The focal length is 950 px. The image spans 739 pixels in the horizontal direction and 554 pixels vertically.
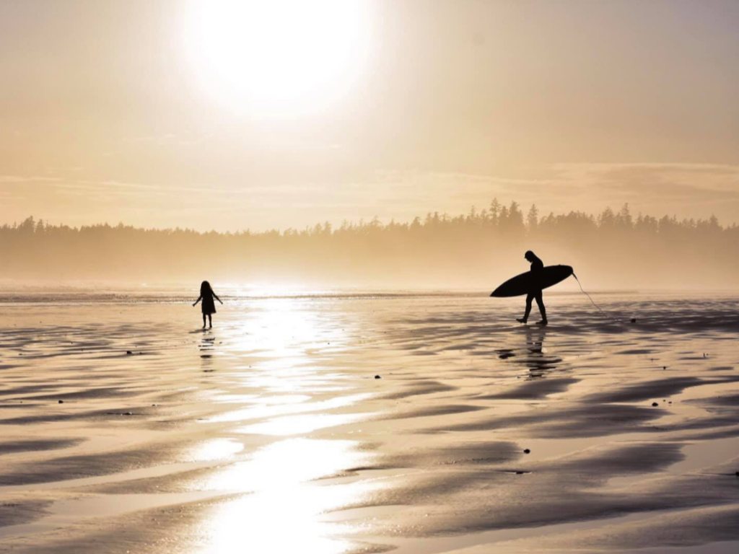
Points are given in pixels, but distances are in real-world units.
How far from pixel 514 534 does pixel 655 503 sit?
1262 millimetres

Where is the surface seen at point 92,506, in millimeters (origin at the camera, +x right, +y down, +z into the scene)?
(-1907, 1583, 6570)

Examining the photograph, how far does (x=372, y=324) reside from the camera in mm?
34531

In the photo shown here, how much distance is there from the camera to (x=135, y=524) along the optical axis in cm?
602

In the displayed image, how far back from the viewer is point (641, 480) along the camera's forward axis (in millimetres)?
7219

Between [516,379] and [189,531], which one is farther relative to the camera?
[516,379]

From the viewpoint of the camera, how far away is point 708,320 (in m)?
34.9

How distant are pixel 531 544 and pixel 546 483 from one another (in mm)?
1707

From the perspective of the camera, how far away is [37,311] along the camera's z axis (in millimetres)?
47688

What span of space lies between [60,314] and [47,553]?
135 ft

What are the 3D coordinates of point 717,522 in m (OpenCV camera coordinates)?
(2.15, 1.52, 5.90)

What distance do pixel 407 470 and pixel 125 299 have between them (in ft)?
222

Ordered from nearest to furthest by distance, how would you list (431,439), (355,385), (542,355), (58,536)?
(58,536), (431,439), (355,385), (542,355)

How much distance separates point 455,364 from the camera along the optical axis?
708 inches

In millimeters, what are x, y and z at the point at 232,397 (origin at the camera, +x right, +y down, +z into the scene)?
(-1846, 1632, 12875)

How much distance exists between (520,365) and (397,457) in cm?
949

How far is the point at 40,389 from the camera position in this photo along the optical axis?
14180mm

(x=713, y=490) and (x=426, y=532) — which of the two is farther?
(x=713, y=490)

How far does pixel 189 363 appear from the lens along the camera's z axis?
61.5 feet

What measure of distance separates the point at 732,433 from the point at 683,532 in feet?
13.4

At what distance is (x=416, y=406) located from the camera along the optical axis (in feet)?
39.1

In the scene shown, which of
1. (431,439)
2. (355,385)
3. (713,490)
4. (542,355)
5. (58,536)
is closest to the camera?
(58,536)
